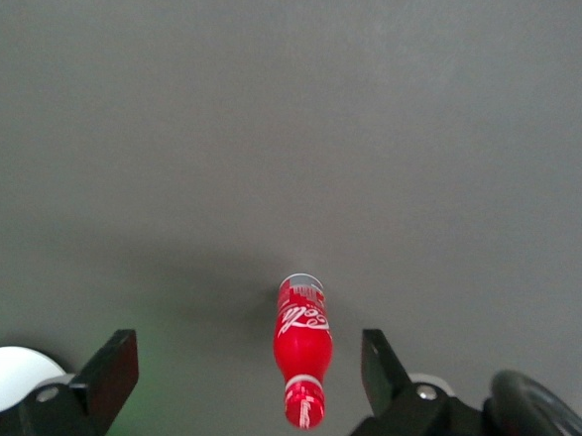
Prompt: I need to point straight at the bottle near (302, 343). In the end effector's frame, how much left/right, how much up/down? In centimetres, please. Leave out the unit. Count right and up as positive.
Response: [3.6, -7.6]

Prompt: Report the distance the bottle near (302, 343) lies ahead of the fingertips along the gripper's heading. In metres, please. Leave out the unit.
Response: 0.142

